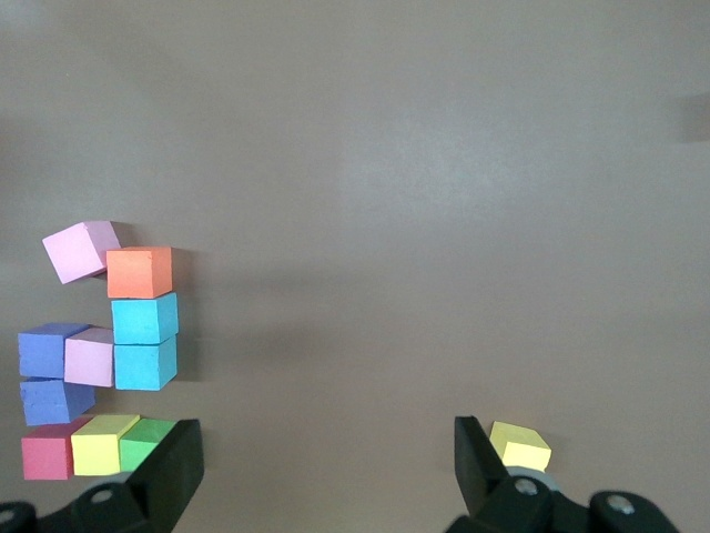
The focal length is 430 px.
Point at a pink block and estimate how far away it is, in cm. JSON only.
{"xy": [78, 249], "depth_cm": 54.0}
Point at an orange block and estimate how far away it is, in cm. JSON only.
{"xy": [139, 269], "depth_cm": 54.9}
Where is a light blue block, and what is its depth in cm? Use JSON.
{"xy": [141, 321], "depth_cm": 56.0}
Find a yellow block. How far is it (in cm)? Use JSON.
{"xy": [94, 443], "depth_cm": 57.9}
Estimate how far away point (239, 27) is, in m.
0.57
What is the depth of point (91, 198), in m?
0.60
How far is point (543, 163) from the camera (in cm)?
58.5
